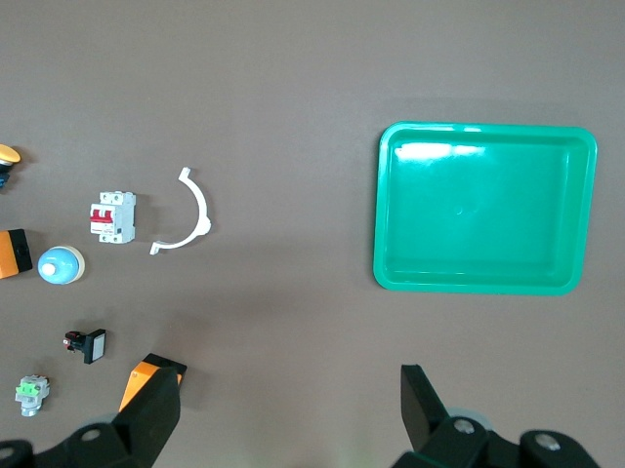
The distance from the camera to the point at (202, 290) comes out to 63.6 centimetres.
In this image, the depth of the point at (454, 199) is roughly 61.0 centimetres.
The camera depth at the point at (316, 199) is 61.3 centimetres.
